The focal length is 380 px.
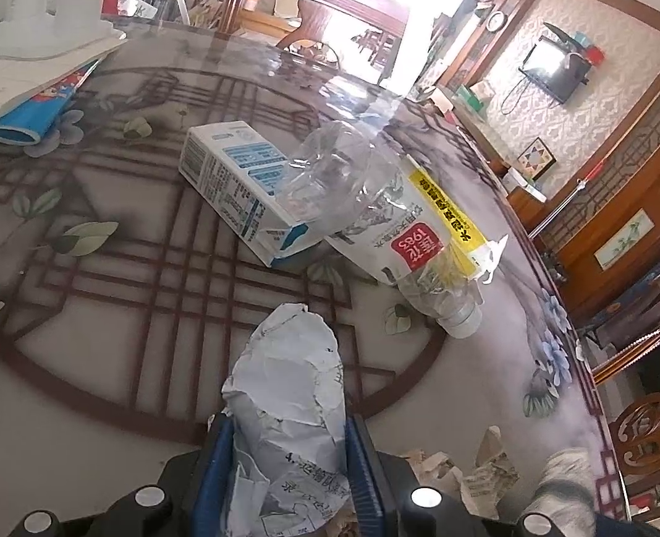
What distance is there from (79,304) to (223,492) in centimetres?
13.3

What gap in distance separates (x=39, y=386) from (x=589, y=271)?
8.782ft

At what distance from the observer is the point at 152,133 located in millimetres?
283

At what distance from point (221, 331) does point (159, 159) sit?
0.16 meters

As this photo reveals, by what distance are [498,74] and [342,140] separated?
3988mm

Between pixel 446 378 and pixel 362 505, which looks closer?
pixel 362 505

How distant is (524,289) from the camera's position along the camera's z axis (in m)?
0.41

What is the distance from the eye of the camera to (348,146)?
18.9 cm

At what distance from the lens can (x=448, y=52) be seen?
3.97m

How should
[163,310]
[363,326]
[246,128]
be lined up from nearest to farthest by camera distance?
[163,310], [363,326], [246,128]

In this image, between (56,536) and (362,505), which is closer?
(56,536)

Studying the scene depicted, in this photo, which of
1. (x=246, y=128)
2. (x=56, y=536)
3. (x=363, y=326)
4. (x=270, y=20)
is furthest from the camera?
(x=270, y=20)

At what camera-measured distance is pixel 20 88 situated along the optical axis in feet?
0.70

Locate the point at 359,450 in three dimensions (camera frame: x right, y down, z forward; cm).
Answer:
(0.9, 4.9, 9.5)

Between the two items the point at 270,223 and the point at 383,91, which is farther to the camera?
the point at 383,91

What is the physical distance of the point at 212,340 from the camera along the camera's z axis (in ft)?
0.61

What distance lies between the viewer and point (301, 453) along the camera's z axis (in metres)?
0.10

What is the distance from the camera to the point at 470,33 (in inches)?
142.56

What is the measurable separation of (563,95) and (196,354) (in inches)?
132.36

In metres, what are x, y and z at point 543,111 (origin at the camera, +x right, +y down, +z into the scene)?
(1.819, -1.400, 2.674)

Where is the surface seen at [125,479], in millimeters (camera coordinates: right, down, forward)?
(-84, 84, 122)

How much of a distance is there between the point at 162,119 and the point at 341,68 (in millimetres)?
492

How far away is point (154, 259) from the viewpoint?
0.663ft
